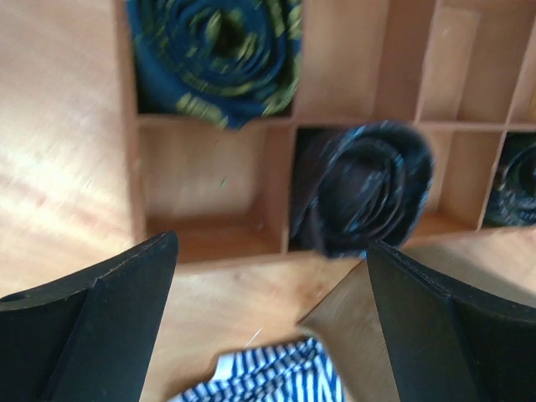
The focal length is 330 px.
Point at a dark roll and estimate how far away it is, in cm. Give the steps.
Position in the image: (363, 177)
Edges: (292, 189), (429, 189)
Span in the image = 429 - 292 = 137 px
Physical span ≈ 8.5 cm
Depth = focal length * physical span / span in the image = 330 * 8.5 / 137 = 20.5 cm
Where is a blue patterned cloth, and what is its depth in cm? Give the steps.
Position in the image: (219, 62)
Edges: (136, 64), (300, 64)
Span in the image = 300 - 136 = 164 px
Physical span ≈ 7.8 cm
Depth = focal length * physical span / span in the image = 330 * 7.8 / 164 = 15.7 cm
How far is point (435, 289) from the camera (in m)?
0.089
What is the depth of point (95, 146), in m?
0.197
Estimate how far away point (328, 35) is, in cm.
22.2
